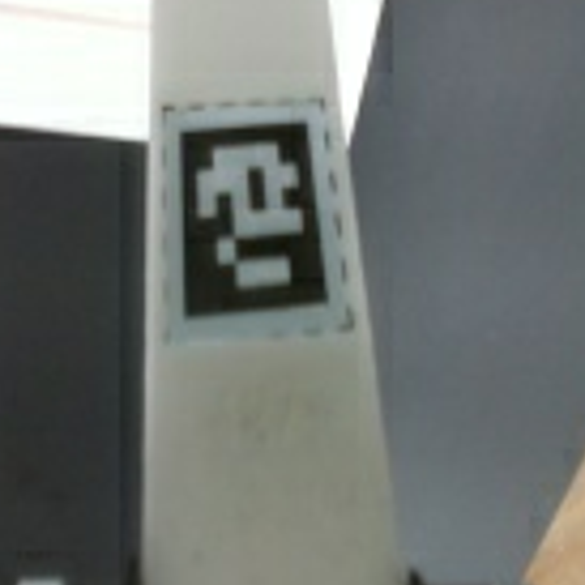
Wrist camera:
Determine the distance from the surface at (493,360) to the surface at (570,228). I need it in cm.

4.6 centimetres.

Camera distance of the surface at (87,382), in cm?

26.2 centimetres.

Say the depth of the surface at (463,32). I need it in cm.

22.0 centimetres.

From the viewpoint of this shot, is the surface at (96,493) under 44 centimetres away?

Yes.

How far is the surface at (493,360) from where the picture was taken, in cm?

29.6 centimetres.

